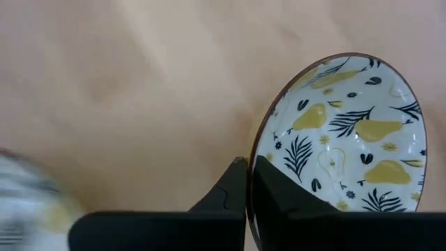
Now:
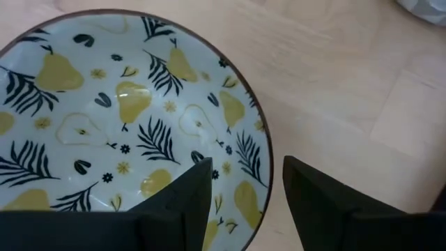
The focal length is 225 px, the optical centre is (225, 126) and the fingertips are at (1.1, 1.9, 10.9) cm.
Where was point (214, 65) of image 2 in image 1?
[415, 149]
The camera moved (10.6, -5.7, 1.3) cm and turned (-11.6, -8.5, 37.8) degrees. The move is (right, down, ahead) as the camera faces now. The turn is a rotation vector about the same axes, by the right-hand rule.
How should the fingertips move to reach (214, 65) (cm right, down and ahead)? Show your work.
Match in image 1: (415, 149)
Lens distortion: small
With the camera's turn undone = (415, 149) rotated by (11.6, 8.5, -37.8) degrees = (445, -55)
Shift in x = 445 - 214 = 231 px
Pixels from centre = 445 - 225 = 220 px
Depth = (focal length * move right - pixels from centre * move ahead) / shift = (225 * 10.6 - 220 * 1.3) / 231 = (2385 - 286) / 231 = 2099 / 231 = 9.1 cm
Right of the camera = (x - centre x) * depth / focal length = (214 - 225) * 9.1 / 225 = -0.4 cm
Down from the camera = (y - centre y) * depth / focal length = (65 - 126) * 9.1 / 225 = -2.5 cm
From the fingertips = (right, down, depth) - fingertips = (-0.4, -2.5, 9.1) - (1.1, 1.9, 10.9) = (-1.5, -4.4, -1.8) cm
Is that point where the fingertips would close? no
